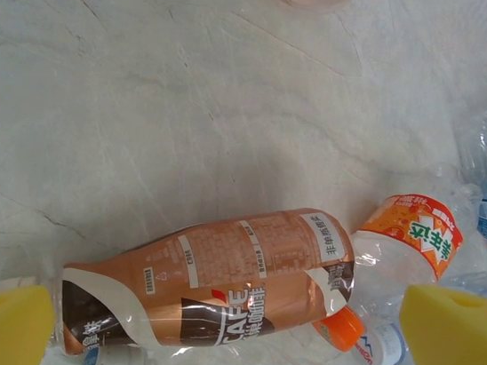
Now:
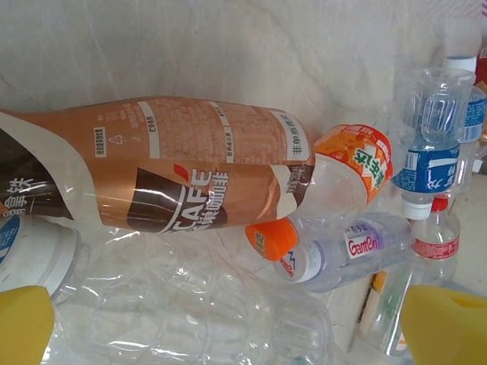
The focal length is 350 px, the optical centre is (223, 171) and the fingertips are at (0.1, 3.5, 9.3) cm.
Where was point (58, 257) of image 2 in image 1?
out of view
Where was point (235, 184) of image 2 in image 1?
[273, 295]
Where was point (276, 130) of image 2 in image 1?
[306, 235]
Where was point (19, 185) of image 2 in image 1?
[92, 327]
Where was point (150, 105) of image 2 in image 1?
[188, 238]
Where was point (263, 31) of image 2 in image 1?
[291, 132]
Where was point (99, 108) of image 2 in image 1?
[147, 249]
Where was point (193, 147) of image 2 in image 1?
[226, 271]
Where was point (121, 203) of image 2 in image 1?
[172, 330]
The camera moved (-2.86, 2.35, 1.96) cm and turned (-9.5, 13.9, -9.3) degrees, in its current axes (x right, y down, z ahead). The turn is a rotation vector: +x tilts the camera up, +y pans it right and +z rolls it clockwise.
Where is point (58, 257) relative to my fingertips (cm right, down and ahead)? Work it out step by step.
In image 1: out of view, so can't triangulate
Depth by eye ≈ 12.1 cm
Right of the camera = (x - centre x) × depth / focal length = (58 - 223) × 12.1 / 350 = -5.7 cm
Down from the camera = (y - centre y) × depth / focal length = (257 - 171) × 12.1 / 350 = 3.0 cm
Offset = (right, down, depth) - fingertips = (-5.7, 3.0, 12.1) - (0.1, 3.5, 9.3) = (-5.8, -0.5, 2.8) cm
Between the fingers? no
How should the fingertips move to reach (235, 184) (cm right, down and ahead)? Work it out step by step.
In image 1: (273, 295)
Lens distortion: small
Without the rotation = (273, 295) rotated by (9.5, -13.9, 9.3) degrees = (172, 232)
Disparity in x = 172 - 235 = -63 px
Pixels from centre = 172 - 223 = -51 px
Depth = (focal length × move right - pixels from centre × move ahead) / disparity = (350 × (-2.86) - (-51) × 1.96) / (-63) = (-1001 - (-99.96)) / (-63) = -901.04 / (-63) = 14.3 cm
Right of the camera = (x - centre x) × depth / focal length = (235 - 223) × 14.3 / 350 = 0.5 cm
Down from the camera = (y - centre y) × depth / focal length = (184 - 171) × 14.3 / 350 = 0.5 cm
Offset = (right, down, depth) - fingertips = (0.5, 0.5, 14.3) - (0.1, 3.5, 9.3) = (0.4, -3.0, 5.0) cm
Between the fingers? no
